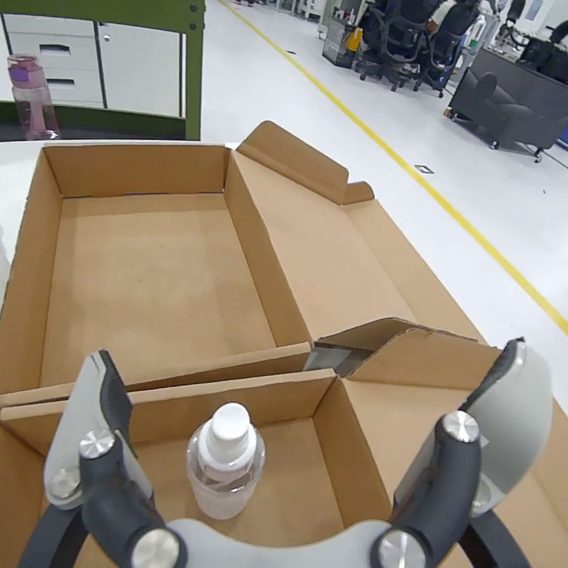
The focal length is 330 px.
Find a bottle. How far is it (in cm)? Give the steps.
Position in the image: (31, 91)
Edges: (15, 101), (50, 92)
Size in the image = sqrt((50 - 15)^2 + (101 - 92)^2) = 36 px
Actual size: about 7.5 cm
Distance = focal length * actual size / size in the image = 330 * 7.5 / 36 = 68.8 cm
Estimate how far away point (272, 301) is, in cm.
32.5
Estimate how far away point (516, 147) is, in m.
3.274
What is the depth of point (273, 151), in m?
0.442
